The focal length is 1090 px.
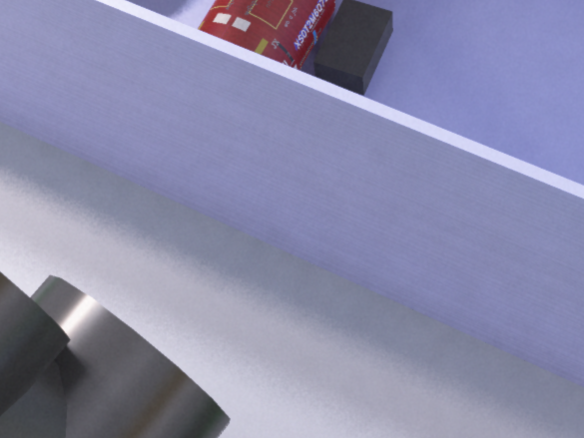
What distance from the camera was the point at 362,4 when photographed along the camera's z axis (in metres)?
0.690

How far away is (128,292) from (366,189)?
0.205m

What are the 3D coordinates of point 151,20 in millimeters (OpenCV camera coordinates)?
(-60, -85, 466)

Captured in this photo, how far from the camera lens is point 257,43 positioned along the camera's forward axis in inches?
25.11

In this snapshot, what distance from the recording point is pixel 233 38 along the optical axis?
25.06 inches

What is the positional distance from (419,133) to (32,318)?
21.7cm

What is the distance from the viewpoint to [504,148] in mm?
666

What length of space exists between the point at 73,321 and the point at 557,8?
492mm

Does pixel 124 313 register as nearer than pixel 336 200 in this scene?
No

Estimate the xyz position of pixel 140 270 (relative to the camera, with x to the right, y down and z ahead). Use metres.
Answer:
(-0.092, 0.031, 0.659)

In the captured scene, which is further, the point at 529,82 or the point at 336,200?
the point at 529,82

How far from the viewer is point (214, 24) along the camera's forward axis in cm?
64.6

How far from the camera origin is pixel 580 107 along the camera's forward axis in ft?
2.207

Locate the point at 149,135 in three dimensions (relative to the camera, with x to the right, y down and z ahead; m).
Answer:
(-0.078, -0.046, 0.592)

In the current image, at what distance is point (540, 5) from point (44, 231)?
0.347 metres

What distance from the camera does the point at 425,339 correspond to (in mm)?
626

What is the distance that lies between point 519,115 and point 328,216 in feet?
0.572

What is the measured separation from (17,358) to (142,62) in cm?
27.0

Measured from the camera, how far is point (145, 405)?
295 mm

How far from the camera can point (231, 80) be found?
477 millimetres
